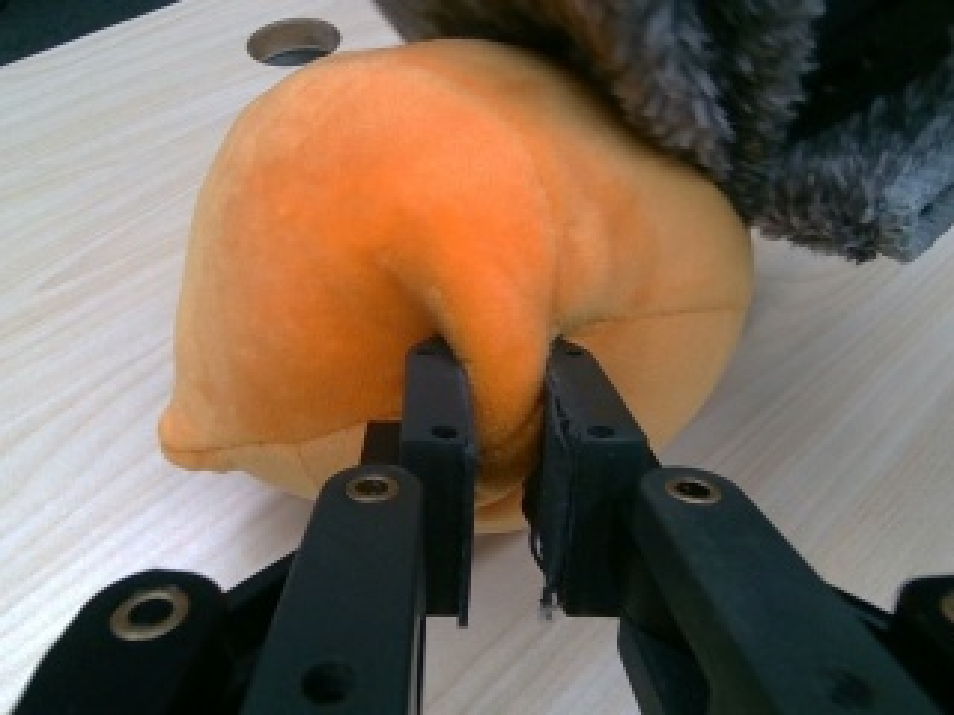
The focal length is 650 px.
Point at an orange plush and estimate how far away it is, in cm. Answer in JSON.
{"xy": [439, 201], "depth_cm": 8.6}
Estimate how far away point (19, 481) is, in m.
0.195
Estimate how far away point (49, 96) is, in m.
0.319
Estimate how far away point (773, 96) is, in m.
0.109
